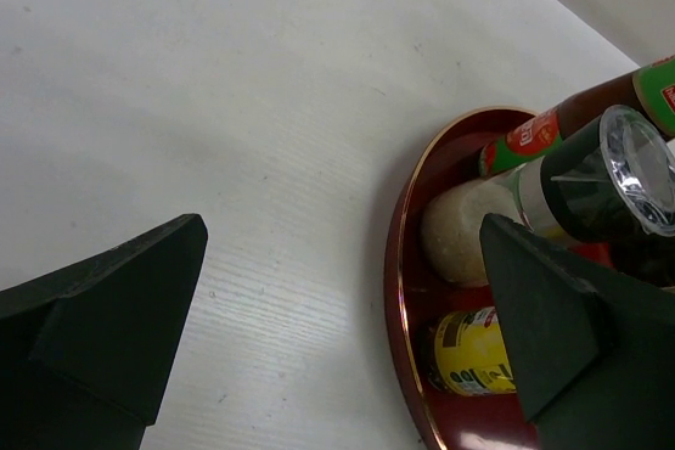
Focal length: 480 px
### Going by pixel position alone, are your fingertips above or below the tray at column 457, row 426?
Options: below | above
above

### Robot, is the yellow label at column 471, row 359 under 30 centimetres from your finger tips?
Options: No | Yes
Yes

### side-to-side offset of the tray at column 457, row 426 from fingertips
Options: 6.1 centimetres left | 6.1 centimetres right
6.1 centimetres right

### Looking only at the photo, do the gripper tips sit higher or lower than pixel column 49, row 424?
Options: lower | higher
higher

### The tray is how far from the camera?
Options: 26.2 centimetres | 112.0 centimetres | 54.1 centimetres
26.2 centimetres

